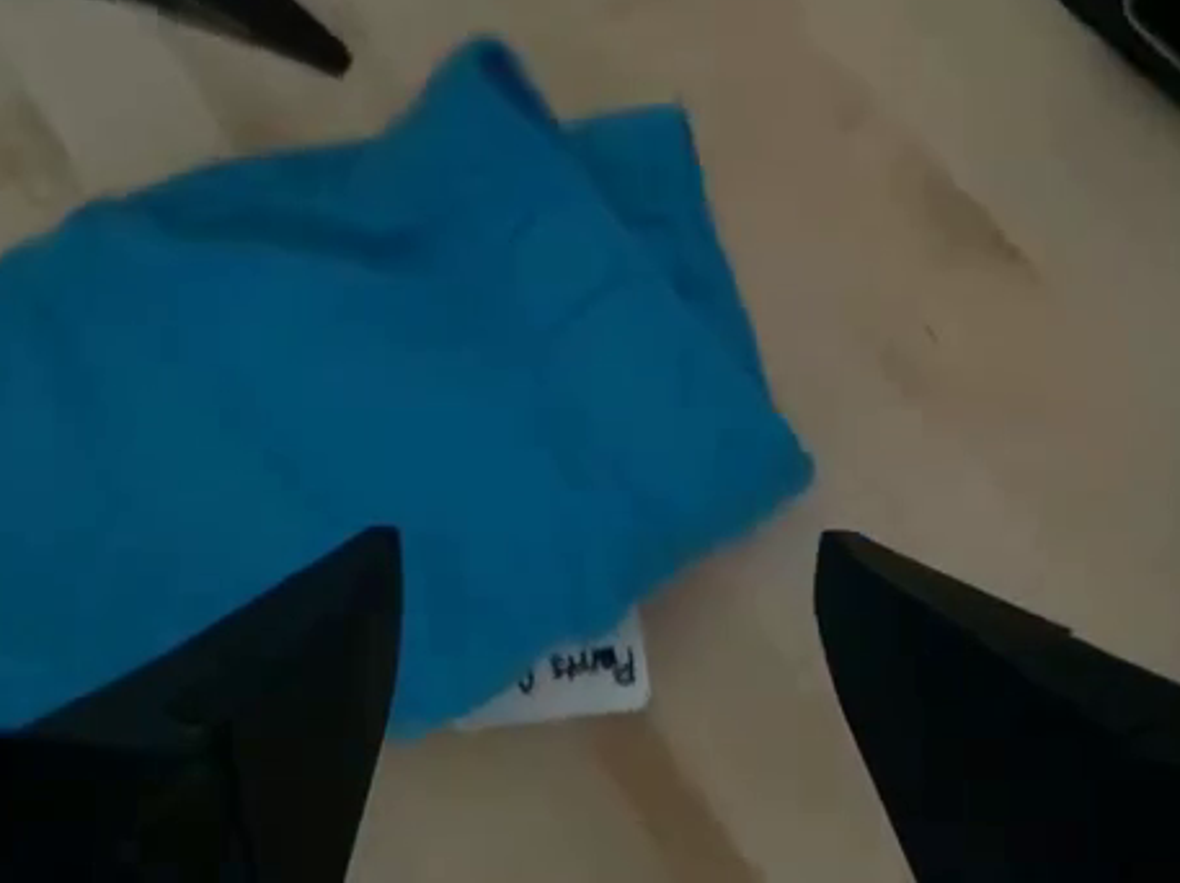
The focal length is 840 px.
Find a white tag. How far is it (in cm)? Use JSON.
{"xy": [587, 680], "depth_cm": 19.2}
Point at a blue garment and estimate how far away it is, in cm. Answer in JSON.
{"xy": [404, 329], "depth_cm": 19.7}
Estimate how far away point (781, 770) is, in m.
0.183
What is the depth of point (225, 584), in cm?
19.8
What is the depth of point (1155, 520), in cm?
18.7
